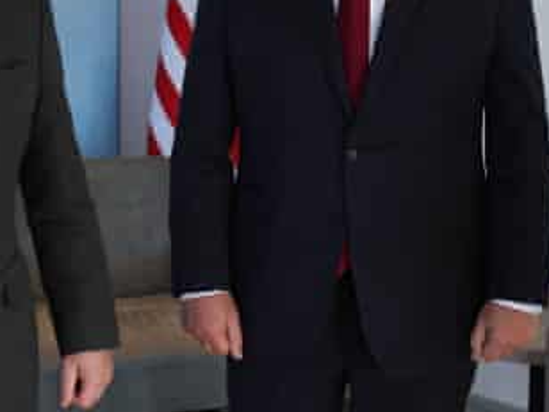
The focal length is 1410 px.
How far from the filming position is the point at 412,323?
2.29 metres

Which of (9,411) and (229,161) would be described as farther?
(229,161)

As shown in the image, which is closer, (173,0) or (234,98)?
(234,98)

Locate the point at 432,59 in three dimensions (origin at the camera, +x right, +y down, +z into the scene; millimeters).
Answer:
(253, -235, 2262)

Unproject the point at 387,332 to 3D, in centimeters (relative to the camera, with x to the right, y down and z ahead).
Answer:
(18, 20, 228)

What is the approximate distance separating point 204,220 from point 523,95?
0.57 m

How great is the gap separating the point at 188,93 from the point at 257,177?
0.20 meters

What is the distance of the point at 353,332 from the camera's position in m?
2.31

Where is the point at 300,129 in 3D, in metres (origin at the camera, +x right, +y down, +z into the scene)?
(0.04, -0.12, 2.28)

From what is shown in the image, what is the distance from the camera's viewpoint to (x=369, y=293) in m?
2.26

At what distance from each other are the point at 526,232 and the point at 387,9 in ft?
1.41

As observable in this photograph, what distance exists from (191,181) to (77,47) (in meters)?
2.86

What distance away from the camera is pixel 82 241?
7.10 feet

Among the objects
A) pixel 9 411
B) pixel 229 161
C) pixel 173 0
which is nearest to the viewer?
pixel 9 411

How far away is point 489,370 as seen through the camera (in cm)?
457

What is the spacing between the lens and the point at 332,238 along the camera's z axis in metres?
2.27

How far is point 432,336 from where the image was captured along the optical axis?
7.58ft

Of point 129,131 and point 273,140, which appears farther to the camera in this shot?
point 129,131

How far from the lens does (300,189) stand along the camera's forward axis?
89.9 inches

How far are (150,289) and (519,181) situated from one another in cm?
232

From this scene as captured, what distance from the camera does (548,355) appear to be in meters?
3.38

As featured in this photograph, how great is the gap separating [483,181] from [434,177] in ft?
0.48

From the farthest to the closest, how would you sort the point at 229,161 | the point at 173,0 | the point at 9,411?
the point at 173,0, the point at 229,161, the point at 9,411
